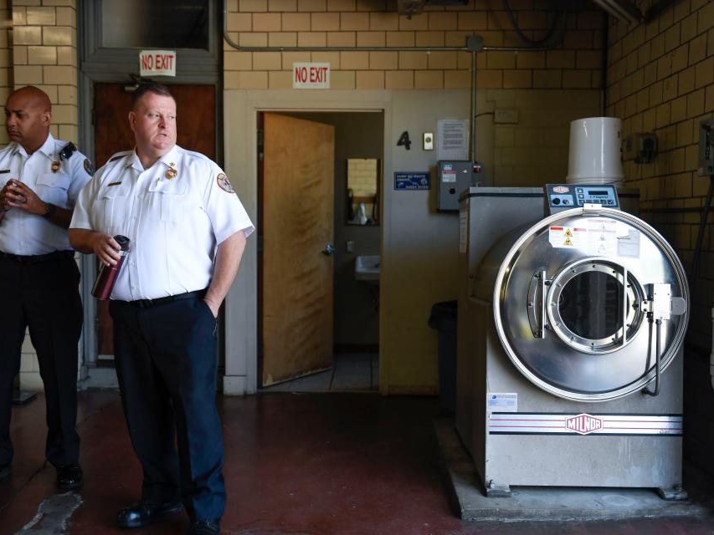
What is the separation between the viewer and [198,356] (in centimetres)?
271

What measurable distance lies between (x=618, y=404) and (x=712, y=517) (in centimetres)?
61

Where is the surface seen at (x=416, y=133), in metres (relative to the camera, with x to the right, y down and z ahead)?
(0.44, -1.00, 5.12)

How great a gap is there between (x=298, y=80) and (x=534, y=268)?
2.76 metres

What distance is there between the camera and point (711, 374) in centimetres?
315

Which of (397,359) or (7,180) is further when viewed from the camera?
(397,359)

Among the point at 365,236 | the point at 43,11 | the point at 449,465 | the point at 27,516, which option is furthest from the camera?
the point at 365,236

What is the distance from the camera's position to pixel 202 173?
2794mm

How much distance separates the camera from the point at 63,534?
2.88 meters

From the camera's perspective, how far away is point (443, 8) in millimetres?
5040

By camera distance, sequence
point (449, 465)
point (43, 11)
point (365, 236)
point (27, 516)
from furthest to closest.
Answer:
1. point (365, 236)
2. point (43, 11)
3. point (449, 465)
4. point (27, 516)

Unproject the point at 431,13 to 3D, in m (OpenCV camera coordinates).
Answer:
(0.55, -1.86, 5.06)

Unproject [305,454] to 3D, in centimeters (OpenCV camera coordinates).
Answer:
(-30, 107, 394)

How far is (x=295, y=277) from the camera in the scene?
5.70 metres

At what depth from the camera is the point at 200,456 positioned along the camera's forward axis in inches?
108

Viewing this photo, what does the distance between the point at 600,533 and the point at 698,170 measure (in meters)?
1.83

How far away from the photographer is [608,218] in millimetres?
3032

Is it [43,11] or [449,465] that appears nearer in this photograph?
[449,465]

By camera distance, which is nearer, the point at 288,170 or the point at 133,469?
the point at 133,469

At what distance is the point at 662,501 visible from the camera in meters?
3.14

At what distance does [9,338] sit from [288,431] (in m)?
1.76

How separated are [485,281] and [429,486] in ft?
3.51

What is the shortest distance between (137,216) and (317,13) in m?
2.95
